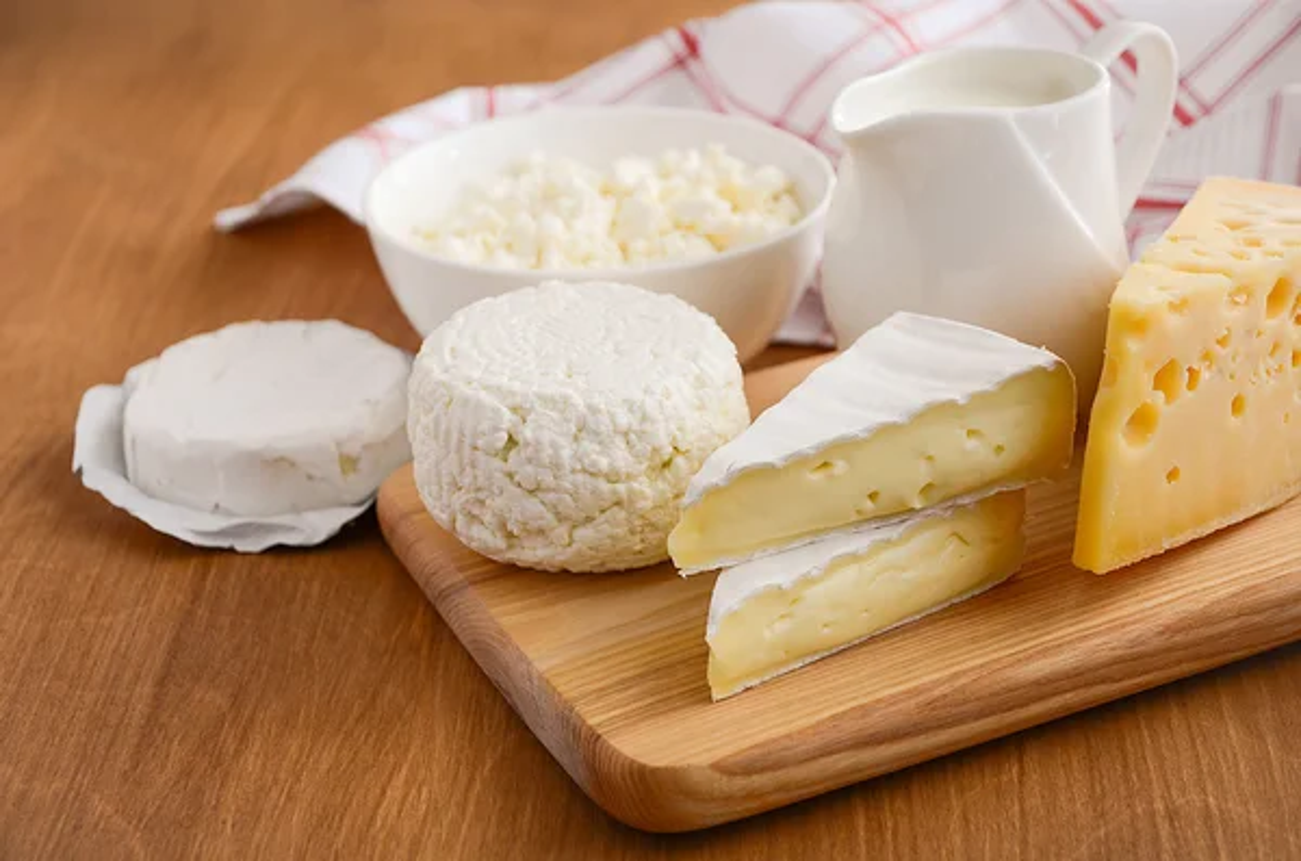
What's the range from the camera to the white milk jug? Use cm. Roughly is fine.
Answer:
Around 69 cm
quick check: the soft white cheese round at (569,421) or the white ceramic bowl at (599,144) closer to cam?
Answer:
The soft white cheese round
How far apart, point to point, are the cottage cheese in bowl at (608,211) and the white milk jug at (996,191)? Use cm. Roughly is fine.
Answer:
Around 13 cm
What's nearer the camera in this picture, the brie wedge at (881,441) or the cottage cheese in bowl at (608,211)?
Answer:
The brie wedge
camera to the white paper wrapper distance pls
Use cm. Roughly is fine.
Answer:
Around 71 cm
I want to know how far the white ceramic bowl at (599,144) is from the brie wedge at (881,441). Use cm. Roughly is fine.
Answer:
Around 24 cm
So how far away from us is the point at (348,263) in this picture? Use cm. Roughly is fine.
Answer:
Around 89 cm
